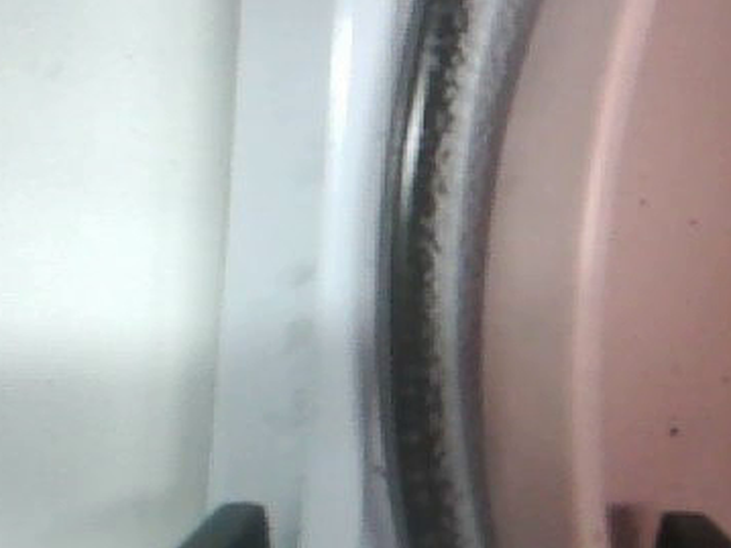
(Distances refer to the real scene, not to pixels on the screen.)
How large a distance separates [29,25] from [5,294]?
3.7 cm

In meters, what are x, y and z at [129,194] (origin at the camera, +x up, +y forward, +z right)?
(0.011, 0.154, -0.034)

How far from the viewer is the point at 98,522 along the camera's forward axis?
0.15 m

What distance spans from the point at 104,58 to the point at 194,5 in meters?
0.02

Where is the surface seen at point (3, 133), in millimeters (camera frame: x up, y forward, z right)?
(19, 146, -48)

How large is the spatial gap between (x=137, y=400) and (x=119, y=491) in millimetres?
14

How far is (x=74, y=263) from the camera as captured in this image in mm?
151

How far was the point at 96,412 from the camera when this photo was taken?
15.3cm

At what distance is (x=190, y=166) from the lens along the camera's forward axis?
158 millimetres

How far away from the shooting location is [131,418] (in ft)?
0.51

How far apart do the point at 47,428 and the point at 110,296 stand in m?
0.02

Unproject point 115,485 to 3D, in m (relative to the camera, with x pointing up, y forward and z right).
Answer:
(-0.032, 0.155, -0.037)

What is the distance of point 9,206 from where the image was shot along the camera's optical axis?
146 mm

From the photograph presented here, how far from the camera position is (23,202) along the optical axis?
0.15m

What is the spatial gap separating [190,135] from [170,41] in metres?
0.01

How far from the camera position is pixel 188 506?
161 mm

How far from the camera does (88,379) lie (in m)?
0.15
